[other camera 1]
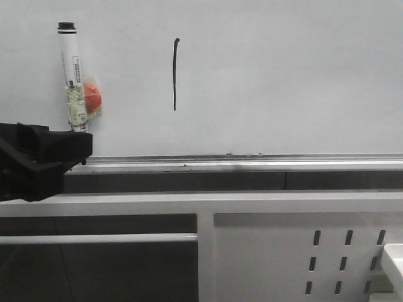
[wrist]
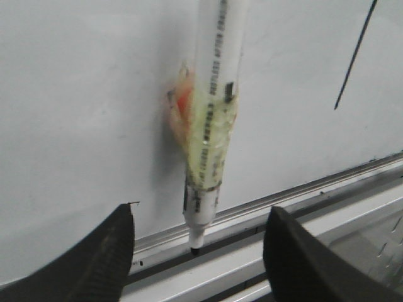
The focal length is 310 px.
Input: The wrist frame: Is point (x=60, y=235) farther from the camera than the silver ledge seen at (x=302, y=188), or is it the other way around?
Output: the silver ledge seen at (x=302, y=188)
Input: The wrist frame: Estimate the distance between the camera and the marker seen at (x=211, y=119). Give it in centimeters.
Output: 10.8 cm
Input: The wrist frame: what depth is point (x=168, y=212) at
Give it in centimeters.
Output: 15.8 cm
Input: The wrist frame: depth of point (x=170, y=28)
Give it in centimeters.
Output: 11.0 cm
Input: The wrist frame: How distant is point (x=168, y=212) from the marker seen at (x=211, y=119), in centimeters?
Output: 6.9 cm
